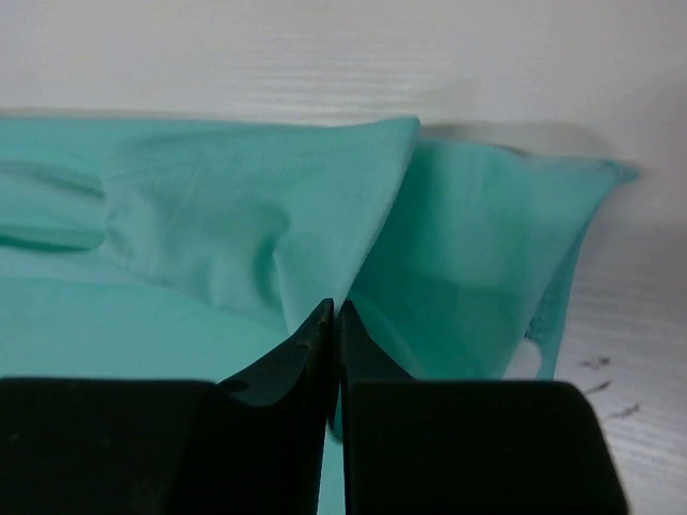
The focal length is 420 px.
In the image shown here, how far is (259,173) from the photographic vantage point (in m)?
0.190

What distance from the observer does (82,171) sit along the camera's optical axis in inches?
8.80

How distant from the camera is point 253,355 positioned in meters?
0.216

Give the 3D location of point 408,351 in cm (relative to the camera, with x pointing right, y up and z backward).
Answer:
(2.4, -4.1, -18.0)

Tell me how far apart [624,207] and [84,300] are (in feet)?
0.913

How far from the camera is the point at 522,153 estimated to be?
0.528 feet

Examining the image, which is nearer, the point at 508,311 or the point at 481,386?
the point at 481,386

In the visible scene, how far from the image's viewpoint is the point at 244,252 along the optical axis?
0.642ft

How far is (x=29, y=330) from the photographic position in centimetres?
26.6

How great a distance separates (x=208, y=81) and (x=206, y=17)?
2.8 cm

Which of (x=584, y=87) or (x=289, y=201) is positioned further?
(x=289, y=201)

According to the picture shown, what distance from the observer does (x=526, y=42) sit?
0.154 meters

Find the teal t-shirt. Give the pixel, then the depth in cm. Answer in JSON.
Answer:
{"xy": [216, 215], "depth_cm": 19.7}

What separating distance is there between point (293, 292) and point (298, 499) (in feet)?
0.401

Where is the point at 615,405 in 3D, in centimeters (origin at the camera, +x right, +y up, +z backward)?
(10.4, -6.0, -16.6)

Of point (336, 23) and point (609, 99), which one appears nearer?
point (609, 99)

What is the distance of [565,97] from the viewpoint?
153 millimetres

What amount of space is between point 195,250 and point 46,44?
0.146 meters
